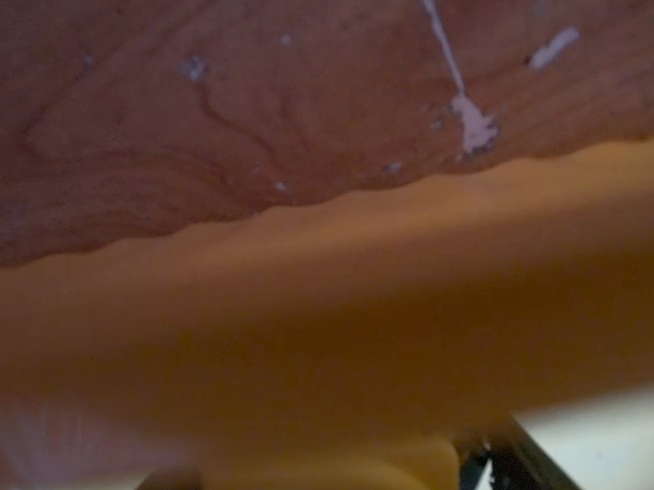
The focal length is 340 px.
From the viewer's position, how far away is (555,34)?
61 mm

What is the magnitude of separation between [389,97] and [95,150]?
0.06 metres

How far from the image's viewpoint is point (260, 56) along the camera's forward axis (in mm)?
66

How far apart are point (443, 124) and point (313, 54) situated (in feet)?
0.10

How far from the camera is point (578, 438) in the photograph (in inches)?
3.58

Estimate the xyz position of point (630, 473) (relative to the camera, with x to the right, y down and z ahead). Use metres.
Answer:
(0.093, 0.066, 0.096)

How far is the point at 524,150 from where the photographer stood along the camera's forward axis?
0.224 feet

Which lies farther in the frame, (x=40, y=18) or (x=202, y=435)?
(x=202, y=435)

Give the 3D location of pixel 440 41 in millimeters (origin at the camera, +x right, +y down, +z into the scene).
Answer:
(22, -36, 63)

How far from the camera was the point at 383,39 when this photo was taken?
0.06 meters

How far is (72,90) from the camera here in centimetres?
7.0

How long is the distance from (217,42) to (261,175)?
2.5 cm

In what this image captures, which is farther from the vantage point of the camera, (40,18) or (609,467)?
(609,467)

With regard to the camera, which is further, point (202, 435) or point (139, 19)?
point (202, 435)

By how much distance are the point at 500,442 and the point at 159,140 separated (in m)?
0.10

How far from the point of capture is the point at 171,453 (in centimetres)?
9.9

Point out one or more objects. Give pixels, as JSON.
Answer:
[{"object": "yellow tape measure", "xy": [325, 479]}]

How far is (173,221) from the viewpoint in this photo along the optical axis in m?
0.08
